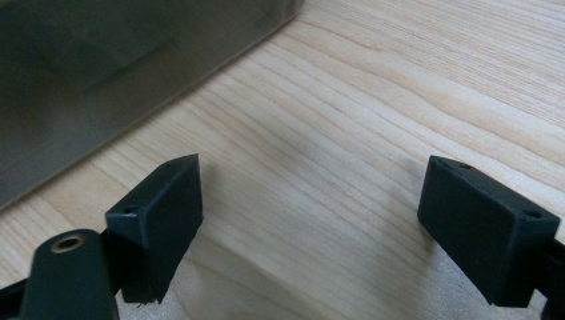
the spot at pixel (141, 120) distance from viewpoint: 122 mm
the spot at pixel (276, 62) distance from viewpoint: 137 mm
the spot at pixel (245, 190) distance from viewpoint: 107 mm
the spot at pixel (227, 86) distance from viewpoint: 130 mm
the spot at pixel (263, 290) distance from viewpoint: 91 mm
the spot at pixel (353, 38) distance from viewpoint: 145 mm
